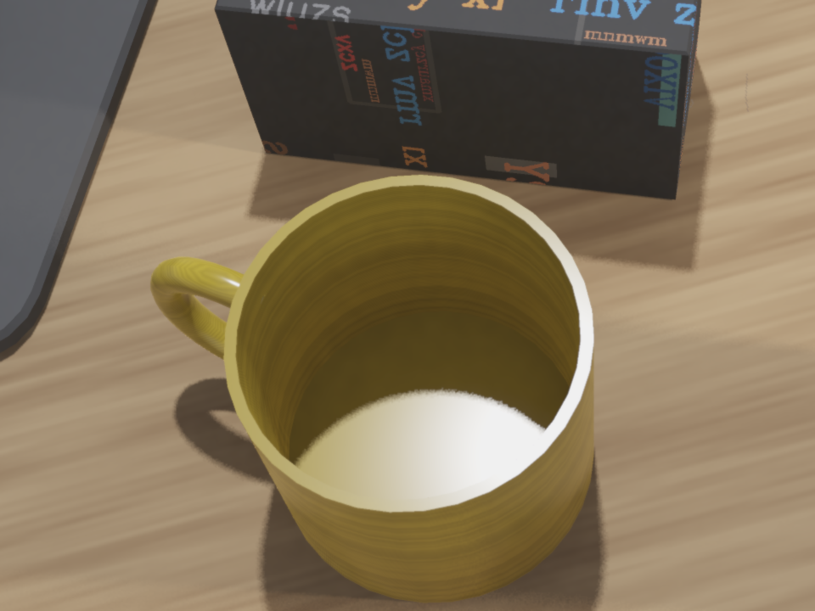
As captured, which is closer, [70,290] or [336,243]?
[336,243]

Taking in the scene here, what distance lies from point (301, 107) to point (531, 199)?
0.08 meters

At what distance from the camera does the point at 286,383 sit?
0.44 metres

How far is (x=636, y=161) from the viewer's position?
1.521 ft

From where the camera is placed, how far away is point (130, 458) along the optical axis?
0.46 meters

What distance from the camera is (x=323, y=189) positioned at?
0.50 meters

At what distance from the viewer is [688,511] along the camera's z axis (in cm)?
43.5

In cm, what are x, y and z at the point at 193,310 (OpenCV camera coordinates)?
(-6.1, 0.1, 43.8)

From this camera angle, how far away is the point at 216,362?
47.2 centimetres

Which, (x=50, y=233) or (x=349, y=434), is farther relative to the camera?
(x=50, y=233)

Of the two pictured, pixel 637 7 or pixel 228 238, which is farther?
pixel 228 238

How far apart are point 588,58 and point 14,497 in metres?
0.21

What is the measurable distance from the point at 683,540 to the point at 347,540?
100mm

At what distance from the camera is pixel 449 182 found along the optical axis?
40.0 centimetres

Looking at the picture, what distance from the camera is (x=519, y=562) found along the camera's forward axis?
1.377ft

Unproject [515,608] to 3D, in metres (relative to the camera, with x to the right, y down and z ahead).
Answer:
(0.030, 0.084, 0.428)

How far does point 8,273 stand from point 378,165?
0.12 meters
